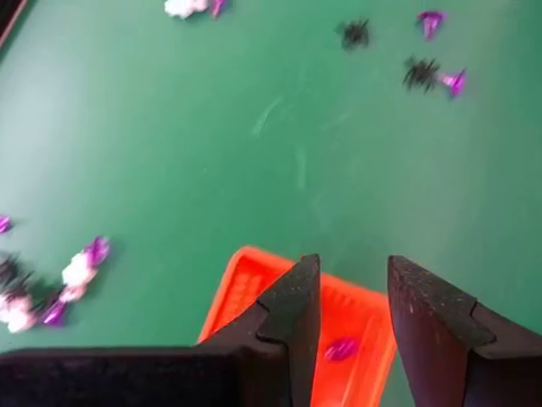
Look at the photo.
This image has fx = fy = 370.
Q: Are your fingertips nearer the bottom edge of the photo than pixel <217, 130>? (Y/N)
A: Y
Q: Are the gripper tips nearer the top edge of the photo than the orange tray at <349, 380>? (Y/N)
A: Y
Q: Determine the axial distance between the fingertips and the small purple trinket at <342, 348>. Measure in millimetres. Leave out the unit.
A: 120
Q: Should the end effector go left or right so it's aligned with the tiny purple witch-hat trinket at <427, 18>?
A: right
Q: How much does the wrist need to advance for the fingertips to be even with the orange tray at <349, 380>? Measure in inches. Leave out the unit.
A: 4.3
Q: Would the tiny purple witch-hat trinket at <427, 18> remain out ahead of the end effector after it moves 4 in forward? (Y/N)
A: Y
